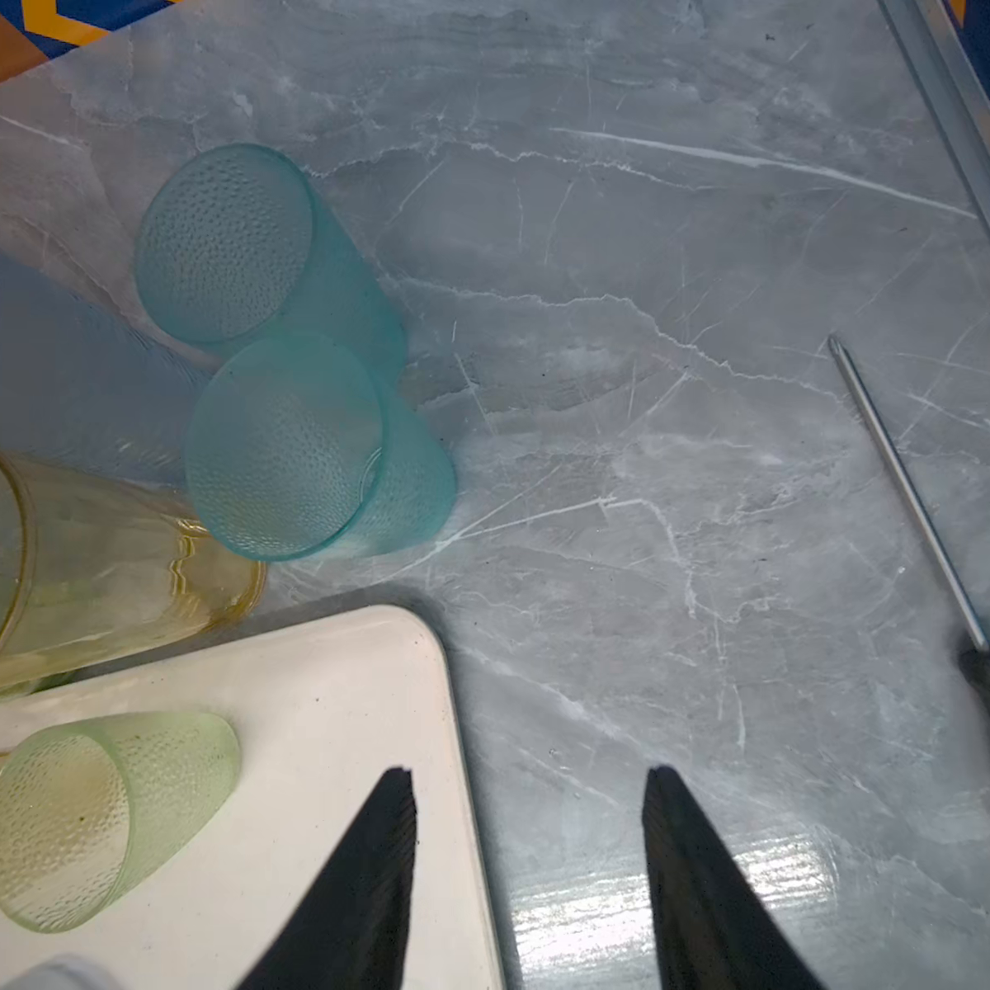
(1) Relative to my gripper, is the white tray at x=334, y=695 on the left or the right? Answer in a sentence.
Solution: In this image, the white tray at x=334, y=695 sits on the gripper's left.
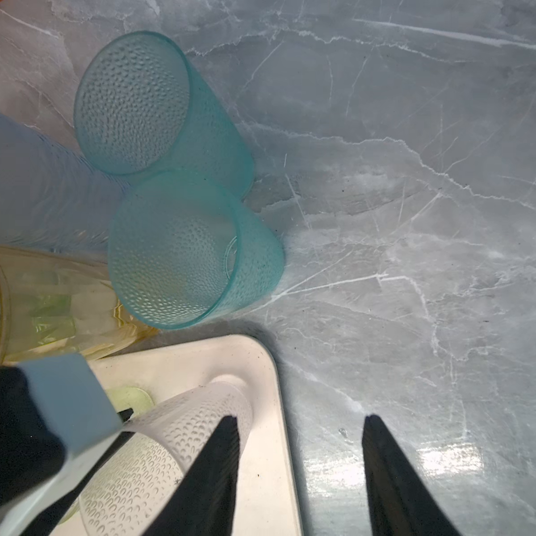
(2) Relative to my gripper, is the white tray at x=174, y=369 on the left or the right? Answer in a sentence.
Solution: In this image, the white tray at x=174, y=369 sits on the gripper's left.
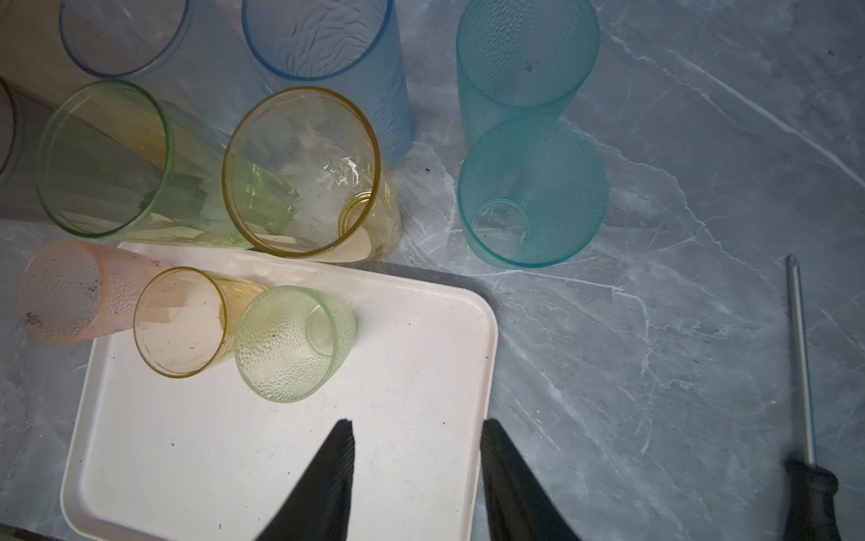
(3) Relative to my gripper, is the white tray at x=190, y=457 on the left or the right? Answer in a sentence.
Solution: In this image, the white tray at x=190, y=457 sits on the gripper's left.
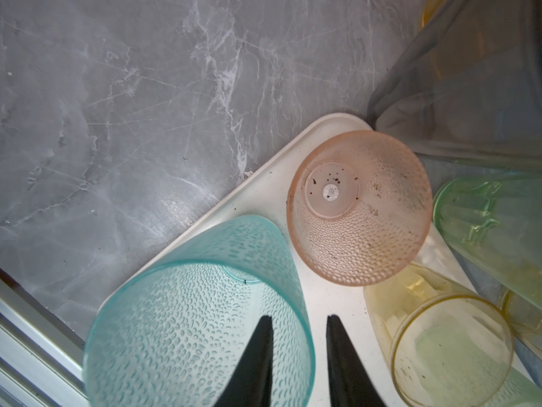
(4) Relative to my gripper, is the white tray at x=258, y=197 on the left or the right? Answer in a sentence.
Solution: In this image, the white tray at x=258, y=197 sits on the gripper's left.
